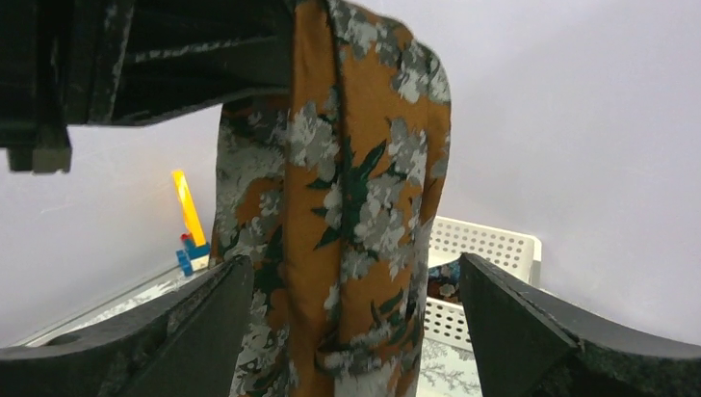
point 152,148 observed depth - 0.710 m
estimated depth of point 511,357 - 0.098 m
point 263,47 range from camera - 0.128 m
